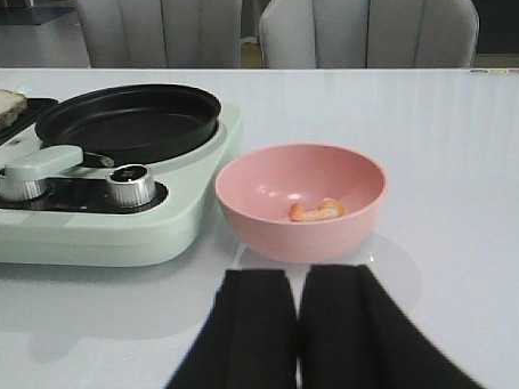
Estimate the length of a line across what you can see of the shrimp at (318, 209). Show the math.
True span: about 4.4 cm
Endpoints: (290, 214), (343, 206)
Span in pixels = sqrt((343 - 290)^2 + (214 - 206)^2) = 54 px
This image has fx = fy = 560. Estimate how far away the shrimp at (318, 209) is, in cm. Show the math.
Depth = focal length * true span / span in pixels = 560 * 4.4 / 54 = 45.6 cm
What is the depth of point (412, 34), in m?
1.271
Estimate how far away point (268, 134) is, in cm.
66.9
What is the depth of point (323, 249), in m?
0.391
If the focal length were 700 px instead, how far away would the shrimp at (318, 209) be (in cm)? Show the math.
Depth = focal length * true span / span in pixels = 700 * 4.4 / 54 = 57.0 cm
